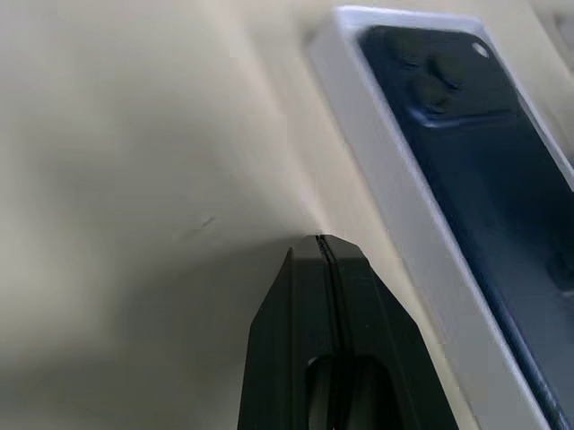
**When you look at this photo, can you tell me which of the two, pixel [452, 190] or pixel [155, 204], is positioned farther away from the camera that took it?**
pixel [452, 190]

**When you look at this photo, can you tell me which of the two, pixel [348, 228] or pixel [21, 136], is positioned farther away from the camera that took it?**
pixel [348, 228]

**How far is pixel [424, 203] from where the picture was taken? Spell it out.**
one hundred six millimetres

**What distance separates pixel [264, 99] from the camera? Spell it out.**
one hundred ten millimetres

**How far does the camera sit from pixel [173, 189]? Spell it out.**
ninety millimetres

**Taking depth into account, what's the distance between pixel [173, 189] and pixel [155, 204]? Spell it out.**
six millimetres

